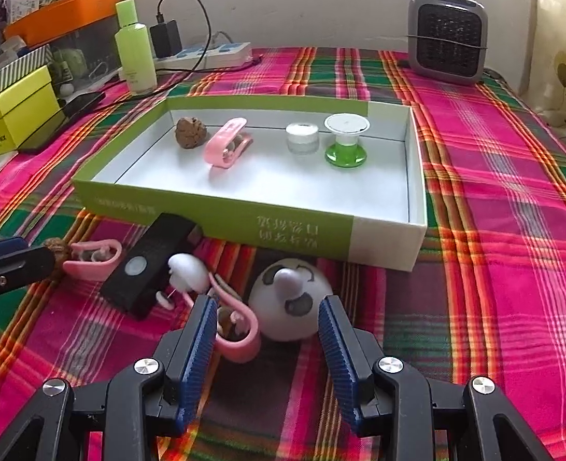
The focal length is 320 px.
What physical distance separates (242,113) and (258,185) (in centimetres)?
9.7

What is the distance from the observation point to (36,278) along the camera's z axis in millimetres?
134

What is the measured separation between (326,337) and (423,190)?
0.101 metres

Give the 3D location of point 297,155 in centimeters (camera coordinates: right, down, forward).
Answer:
(1.2, -6.1, 25.5)

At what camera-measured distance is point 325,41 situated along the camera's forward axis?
58.5 centimetres

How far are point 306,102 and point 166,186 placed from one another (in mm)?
140

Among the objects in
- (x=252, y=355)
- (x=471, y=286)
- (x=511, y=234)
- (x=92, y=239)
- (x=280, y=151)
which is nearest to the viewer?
(x=252, y=355)

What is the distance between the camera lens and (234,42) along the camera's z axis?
61.3cm

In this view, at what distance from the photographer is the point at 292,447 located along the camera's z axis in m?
0.111

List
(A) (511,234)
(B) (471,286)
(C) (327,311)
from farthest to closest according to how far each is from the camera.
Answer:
(A) (511,234), (B) (471,286), (C) (327,311)

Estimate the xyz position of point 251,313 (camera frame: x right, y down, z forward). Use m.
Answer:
(-0.014, 0.037, 0.139)

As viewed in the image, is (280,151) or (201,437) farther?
(280,151)

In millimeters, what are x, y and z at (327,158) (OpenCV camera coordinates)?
(36, -56, 244)

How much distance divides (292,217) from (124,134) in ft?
0.613

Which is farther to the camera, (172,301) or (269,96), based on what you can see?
(269,96)

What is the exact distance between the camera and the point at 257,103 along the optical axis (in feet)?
0.908

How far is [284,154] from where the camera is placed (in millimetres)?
258

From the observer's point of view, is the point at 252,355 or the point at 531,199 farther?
the point at 531,199

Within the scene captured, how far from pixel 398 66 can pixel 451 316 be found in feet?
1.399

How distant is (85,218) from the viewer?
0.224 meters

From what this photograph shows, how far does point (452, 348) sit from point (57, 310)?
9.06 inches

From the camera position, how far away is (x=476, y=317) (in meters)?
0.144

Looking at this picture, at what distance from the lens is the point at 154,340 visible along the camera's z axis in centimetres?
15.0
